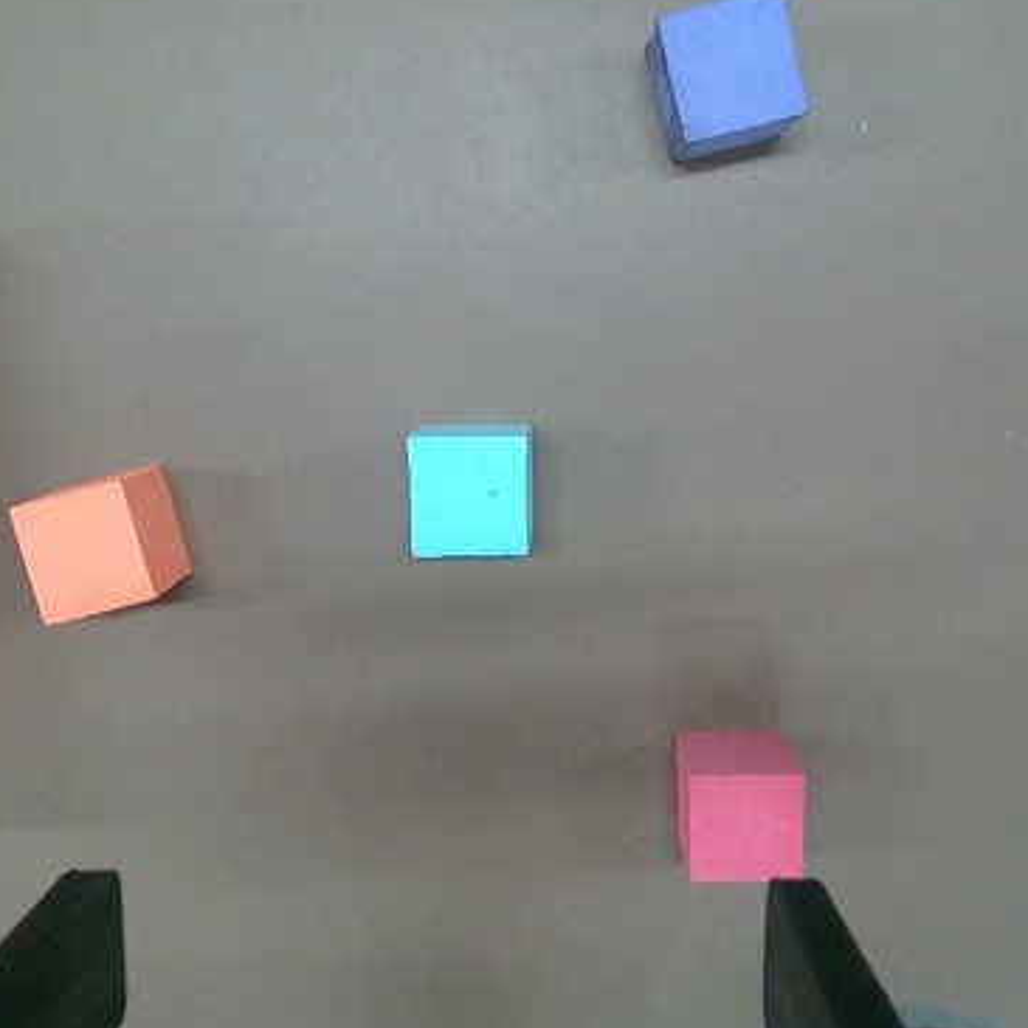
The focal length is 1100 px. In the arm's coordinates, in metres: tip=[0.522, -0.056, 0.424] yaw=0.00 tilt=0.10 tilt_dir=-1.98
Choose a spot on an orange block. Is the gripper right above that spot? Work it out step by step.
Orange block: pixel (105, 547)
Going straight down, the gripper lands at: (527, 481)
Error right in the image ~ -0.208 m
Error up in the image ~ -0.030 m
Image right, in the arm's axes = (cos(yaw), sin(yaw)) = (cos(0.00), sin(0.00)) = (1.000, 0.000)
Image up, in the arm's axes = (-sin(yaw), cos(yaw)) = (0.000, 1.000)
Move = error right * image right + error up * image up = -0.208 * (1.000, 0.000) + (-0.030) * (0.000, 1.000) = (-0.208, -0.030) m
Goal = tip + move = (0.522, -0.056) + (-0.208, -0.030) = (0.314, -0.086) m
Length of the move = sqrt((-0.208)**2 + (-0.030)**2) = 0.210 m
Lined up (within 0.02 m)? 0.210 >= 0.02, so no
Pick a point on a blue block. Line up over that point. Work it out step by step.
Blue block: pixel (725, 74)
Going straight down, the gripper lands at: (527, 481)
Error right in the image ~ 0.095 m
Error up in the image ~ 0.187 m
Image right, in the arm's axes = (cos(yaw), sin(yaw)) = (cos(0.00), sin(0.00)) = (1.000, 0.000)
Image up, in the arm's axes = (-sin(yaw), cos(yaw)) = (0.000, 1.000)
Move = error right * image right + error up * image up = 0.095 * (1.000, 0.000) + 0.187 * (0.000, 1.000) = (0.095, 0.187) m
Goal = tip + move = (0.522, -0.056) + (0.095, 0.187) = (0.617, 0.131) m
Length of the move = sqrt(0.095**2 + 0.187**2) = 0.210 m
Lined up to begin with (within 0.02 m)? 0.210 >= 0.02, so no
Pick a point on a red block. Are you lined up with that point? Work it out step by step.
Red block: pixel (744, 787)
Going straight down, the gripper lands at: (527, 481)
Error right in the image ~ 0.107 m
Error up in the image ~ -0.159 m
Image right, in the arm's axes = (cos(yaw), sin(yaw)) = (cos(0.00), sin(0.00)) = (1.000, 0.000)
Image up, in the arm's axes = (-sin(yaw), cos(yaw)) = (0.000, 1.000)
Move = error right * image right + error up * image up = 0.107 * (1.000, 0.000) + (-0.159) * (0.000, 1.000) = (0.107, -0.159) m
Goal = tip + move = (0.522, -0.056) + (0.107, -0.159) = (0.629, -0.215) m
Length of the move = sqrt(0.107**2 + (-0.159)**2) = 0.192 m
Lined up (within 0.02 m)? 0.192 >= 0.02, so no
